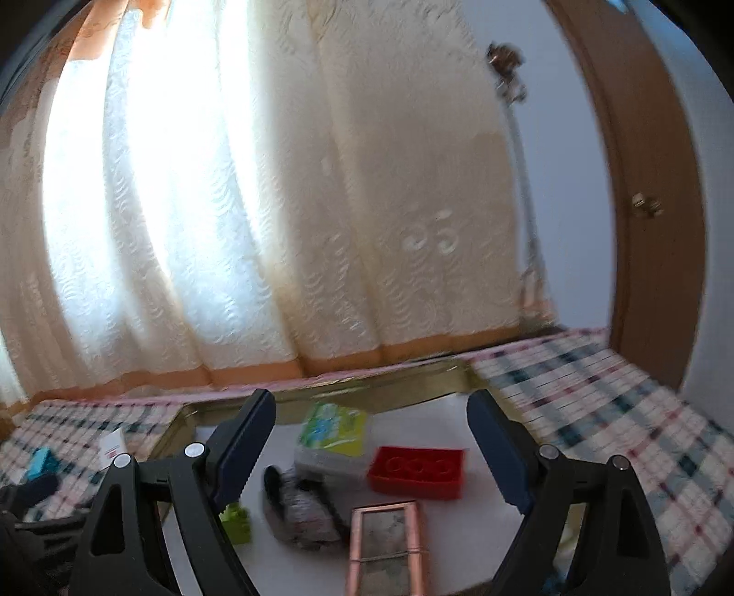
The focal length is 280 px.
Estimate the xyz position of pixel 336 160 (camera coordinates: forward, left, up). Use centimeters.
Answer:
(27.0, 3.6, 16.8)

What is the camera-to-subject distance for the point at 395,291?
33.2 cm

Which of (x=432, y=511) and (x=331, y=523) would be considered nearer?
(x=331, y=523)

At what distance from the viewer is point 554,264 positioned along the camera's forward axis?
40.4 centimetres

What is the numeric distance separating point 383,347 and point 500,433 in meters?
0.285

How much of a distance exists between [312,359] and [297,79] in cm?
35.2

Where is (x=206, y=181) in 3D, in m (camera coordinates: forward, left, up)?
(0.251, 0.184, 0.151)

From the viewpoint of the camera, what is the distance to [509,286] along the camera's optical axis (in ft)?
1.143

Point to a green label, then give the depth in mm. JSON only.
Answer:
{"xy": [332, 438], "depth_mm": 182}

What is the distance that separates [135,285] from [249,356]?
194 mm

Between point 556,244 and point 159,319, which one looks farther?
point 556,244

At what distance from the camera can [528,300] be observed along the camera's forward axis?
1.288ft

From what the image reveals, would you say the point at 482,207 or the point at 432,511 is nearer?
the point at 432,511

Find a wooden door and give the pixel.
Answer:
[651,193]

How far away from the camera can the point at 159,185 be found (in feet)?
0.814

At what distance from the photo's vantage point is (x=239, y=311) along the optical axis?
315mm

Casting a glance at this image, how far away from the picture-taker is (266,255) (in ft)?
1.014

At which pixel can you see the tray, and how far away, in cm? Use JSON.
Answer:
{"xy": [380, 378], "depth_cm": 25.7}

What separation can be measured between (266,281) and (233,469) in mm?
273

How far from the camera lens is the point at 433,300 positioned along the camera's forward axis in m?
0.341
